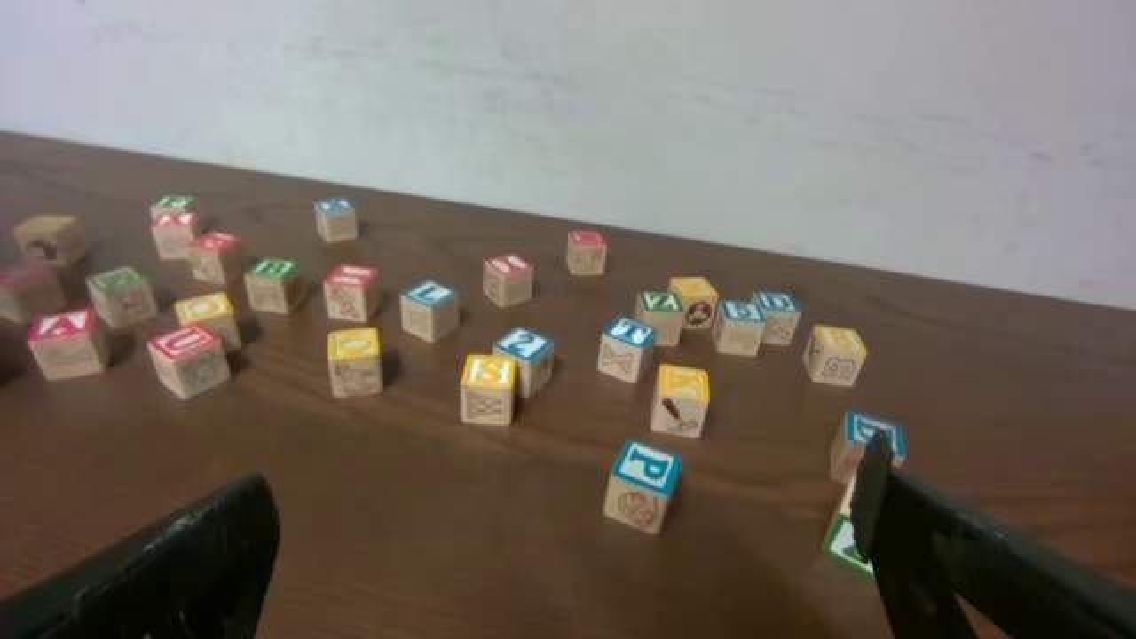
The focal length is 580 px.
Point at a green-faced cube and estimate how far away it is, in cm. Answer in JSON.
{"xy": [274, 281], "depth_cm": 41.5}
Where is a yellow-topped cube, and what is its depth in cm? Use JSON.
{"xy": [680, 402], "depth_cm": 34.2}
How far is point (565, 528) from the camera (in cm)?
29.2
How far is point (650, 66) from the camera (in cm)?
53.6
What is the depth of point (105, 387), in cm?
34.7
